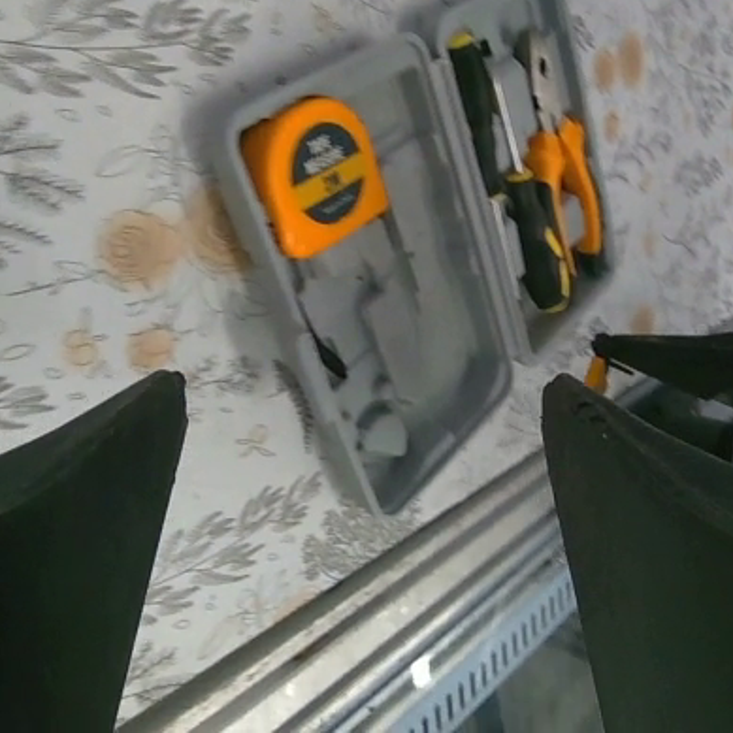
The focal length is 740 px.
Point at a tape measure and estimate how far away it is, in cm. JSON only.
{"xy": [311, 162], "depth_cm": 28.8}
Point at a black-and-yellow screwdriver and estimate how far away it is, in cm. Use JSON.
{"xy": [530, 204], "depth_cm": 40.0}
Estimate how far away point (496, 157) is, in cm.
38.5
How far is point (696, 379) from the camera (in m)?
0.310
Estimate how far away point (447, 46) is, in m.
0.346
